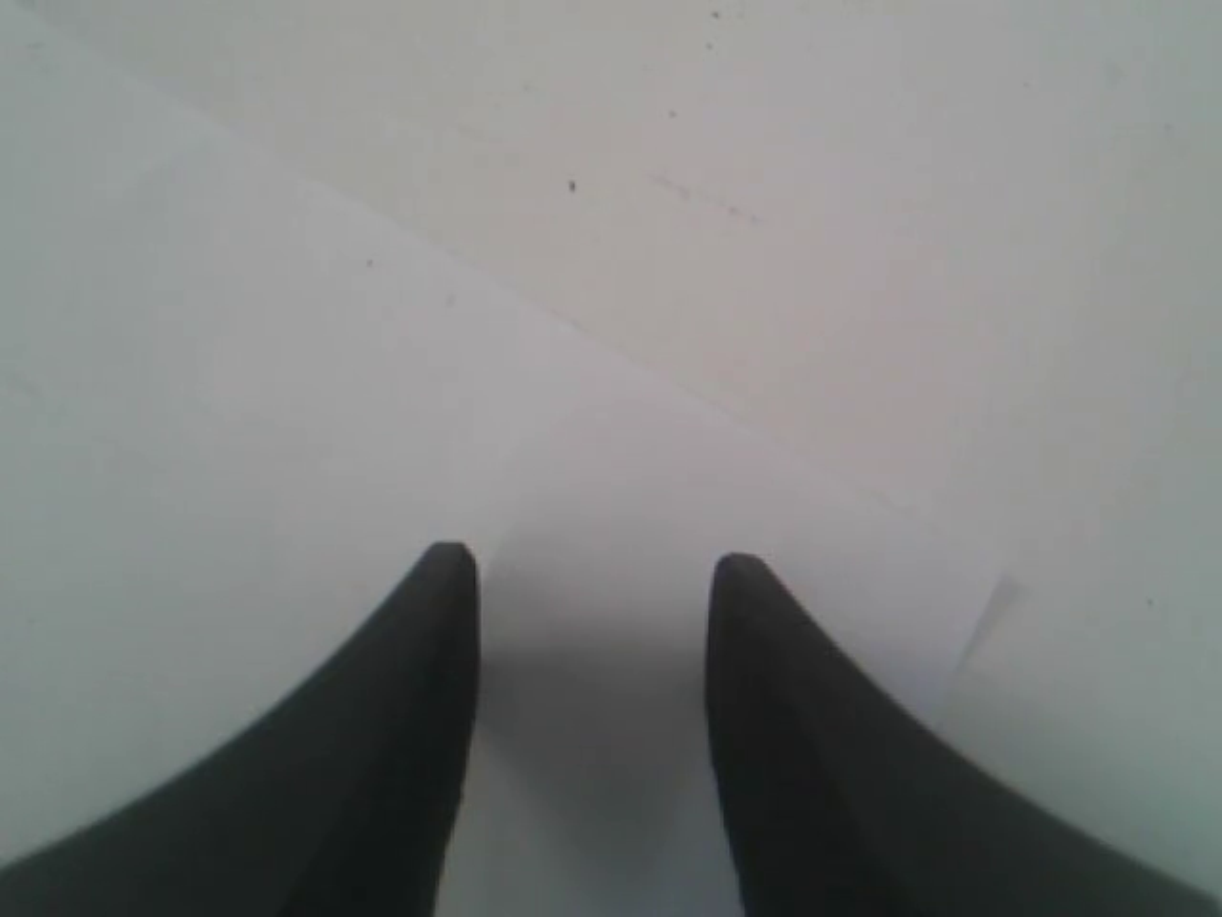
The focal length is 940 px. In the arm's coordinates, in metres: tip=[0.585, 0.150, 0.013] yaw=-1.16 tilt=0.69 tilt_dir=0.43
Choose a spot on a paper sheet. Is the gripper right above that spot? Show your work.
Paper sheet: at (264, 396)
Going straight down, the gripper lands at: (603, 676)
Error right in the picture: about -0.054 m
Error up in the picture: about 0.041 m
Picture right, in the arm's axes = (cos(yaw), sin(yaw)) = (cos(-1.16), sin(-1.16)) = (0.399, -0.917)
Picture up, in the arm's axes = (-sin(yaw), cos(yaw)) = (0.917, 0.399)
Move = error right * picture right + error up * picture up = -0.054 * (0.399, -0.917) + 0.041 * (0.917, 0.399) = (0.016, 0.066) m
Goal = tip + move = (0.585, 0.150) + (0.016, 0.066) = (0.601, 0.216) m
Distance to move = sqrt(0.016^2 + 0.066^2) = 0.068 m
Lined up (within 0.02 m)? 0.068 >= 0.02, so no
